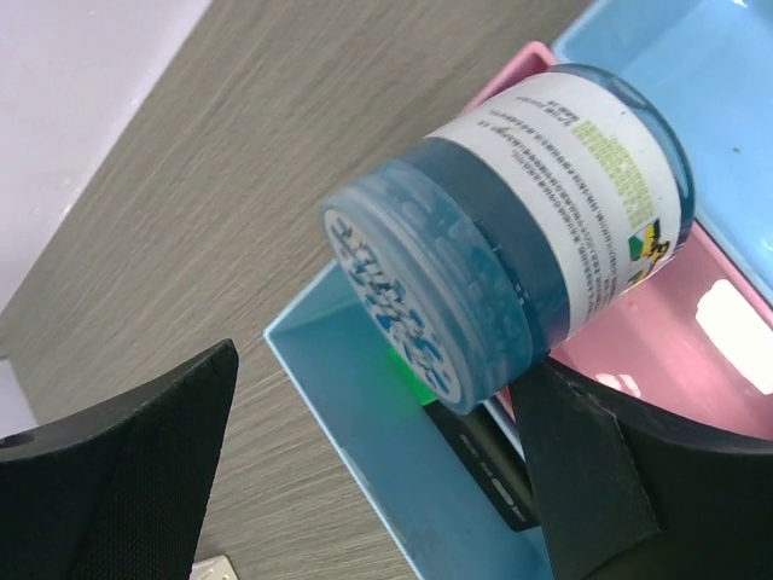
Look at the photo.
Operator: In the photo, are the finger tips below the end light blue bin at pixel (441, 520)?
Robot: no
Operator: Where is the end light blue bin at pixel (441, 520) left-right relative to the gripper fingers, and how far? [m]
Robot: 0.026 right
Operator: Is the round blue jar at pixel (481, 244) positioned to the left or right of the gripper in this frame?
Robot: right
